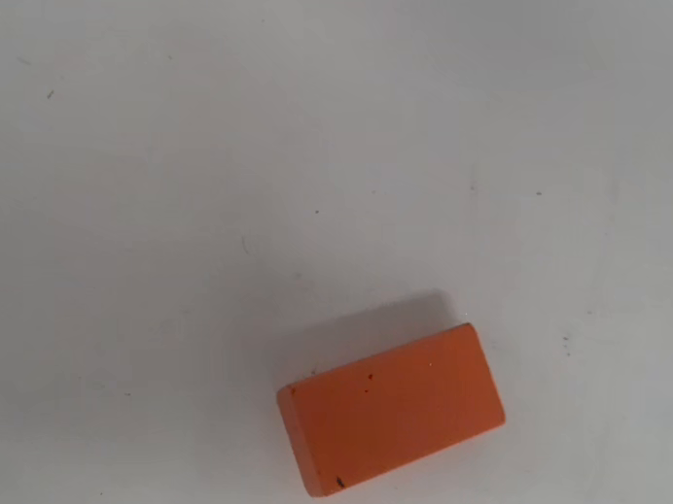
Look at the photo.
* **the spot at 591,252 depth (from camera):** 0.24 metres
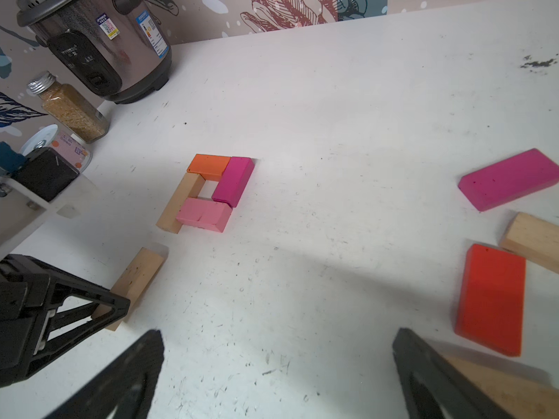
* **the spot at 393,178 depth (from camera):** 0.23 metres
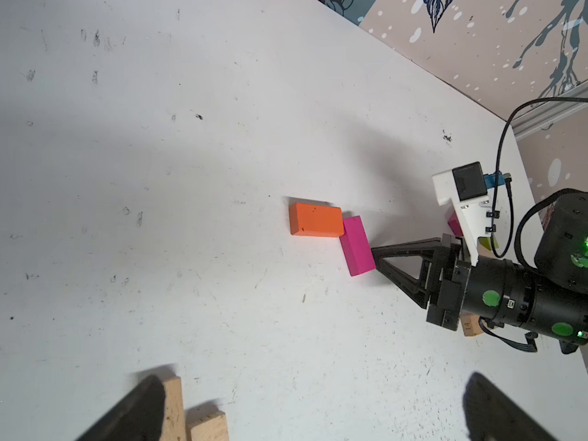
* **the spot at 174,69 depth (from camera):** 0.30 metres
